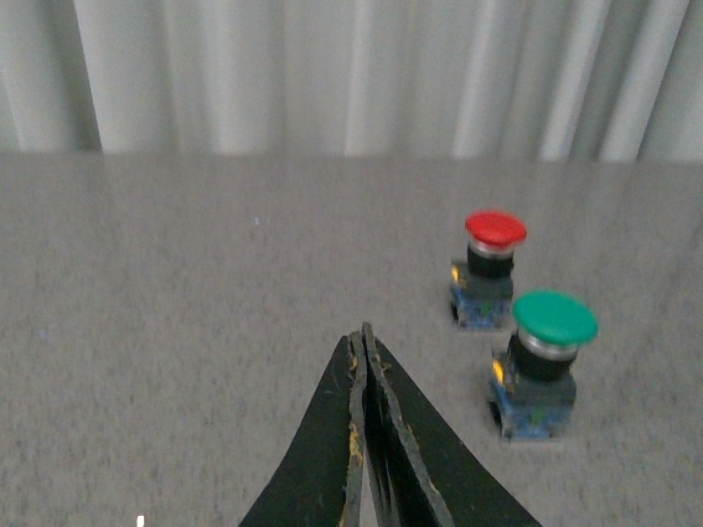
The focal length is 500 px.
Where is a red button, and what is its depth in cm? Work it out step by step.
Location: (497, 230)
Opposite edges: (466, 229), (525, 229)
Apparent span = 525 - 466 = 59 px
Real span: about 3.6 cm
Depth = focal length * real span / apparent span = 500 * 3.6 / 59 = 30.5 cm
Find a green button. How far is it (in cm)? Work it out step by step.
Location: (552, 316)
Opposite edges: (515, 318), (594, 318)
Apparent span = 594 - 515 = 79 px
Real span: about 3.5 cm
Depth = focal length * real span / apparent span = 500 * 3.5 / 79 = 22.2 cm
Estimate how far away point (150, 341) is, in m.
0.327
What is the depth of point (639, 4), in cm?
55.9
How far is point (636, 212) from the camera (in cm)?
49.8
